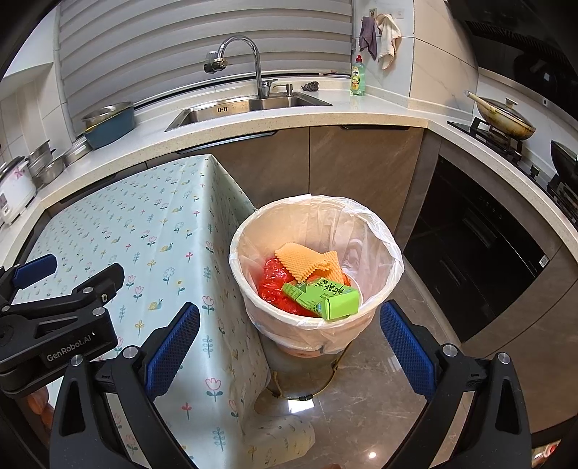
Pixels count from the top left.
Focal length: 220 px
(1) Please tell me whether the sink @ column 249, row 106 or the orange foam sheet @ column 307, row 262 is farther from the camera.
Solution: sink
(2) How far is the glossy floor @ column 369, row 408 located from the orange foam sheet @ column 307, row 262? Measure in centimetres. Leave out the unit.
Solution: 76.7
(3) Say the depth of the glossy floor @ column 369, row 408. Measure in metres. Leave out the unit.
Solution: 0.675
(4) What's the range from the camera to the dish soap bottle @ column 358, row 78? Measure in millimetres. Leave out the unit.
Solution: 836
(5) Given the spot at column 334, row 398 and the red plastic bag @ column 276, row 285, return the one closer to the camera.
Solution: red plastic bag @ column 276, row 285
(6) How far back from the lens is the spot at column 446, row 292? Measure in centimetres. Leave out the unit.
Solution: 81.9
